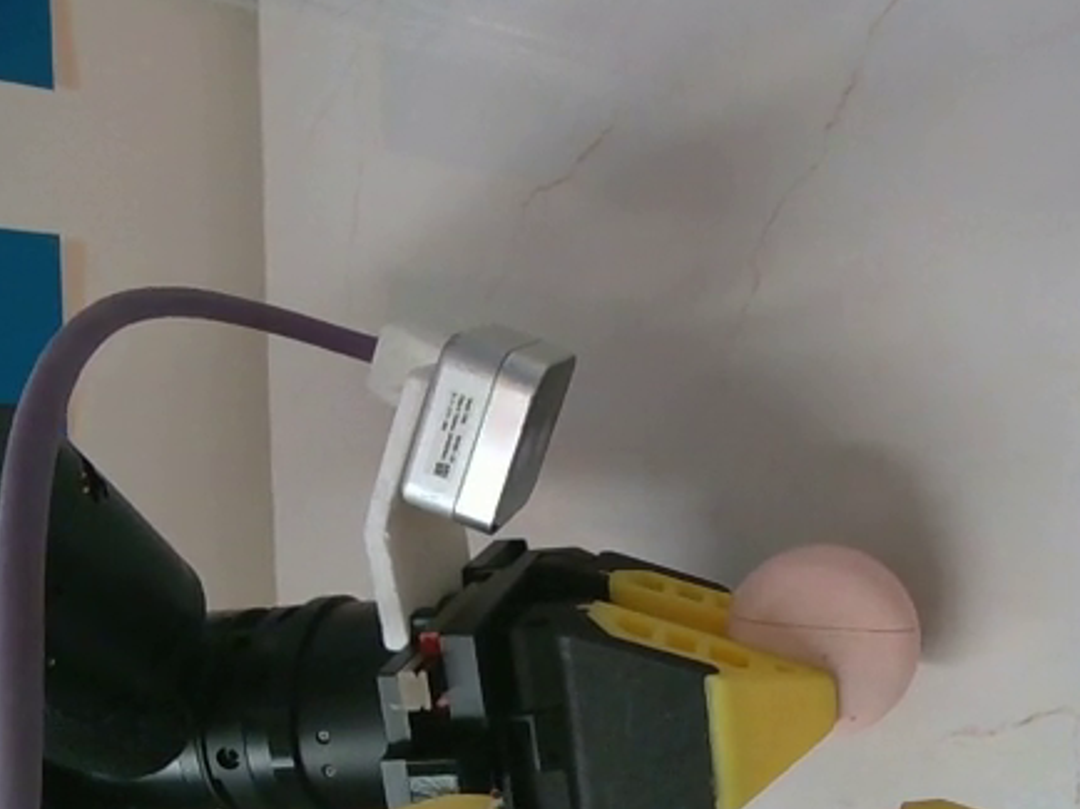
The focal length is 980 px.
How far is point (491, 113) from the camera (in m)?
0.449
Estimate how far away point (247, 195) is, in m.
0.807
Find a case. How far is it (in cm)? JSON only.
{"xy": [859, 618], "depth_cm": 23.6}
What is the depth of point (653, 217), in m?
0.353
